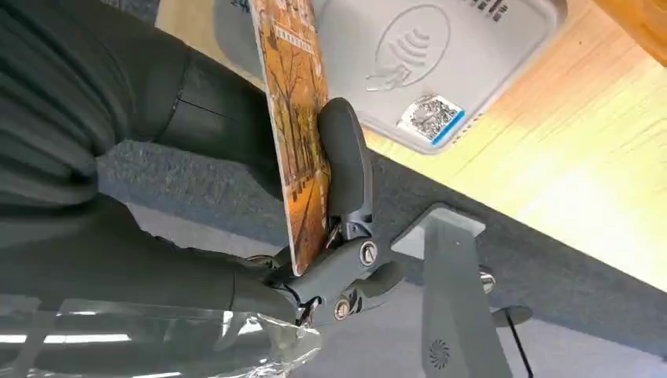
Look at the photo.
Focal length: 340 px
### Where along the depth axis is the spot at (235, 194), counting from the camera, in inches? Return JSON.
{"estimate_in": 50.1}

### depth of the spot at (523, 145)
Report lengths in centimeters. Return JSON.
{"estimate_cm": 20.4}

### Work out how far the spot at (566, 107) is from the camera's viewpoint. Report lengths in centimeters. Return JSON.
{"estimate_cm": 18.7}

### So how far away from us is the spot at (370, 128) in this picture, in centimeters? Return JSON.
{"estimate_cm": 16.8}

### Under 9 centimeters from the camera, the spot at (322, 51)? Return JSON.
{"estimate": false}

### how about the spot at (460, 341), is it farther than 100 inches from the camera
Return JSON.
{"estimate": false}

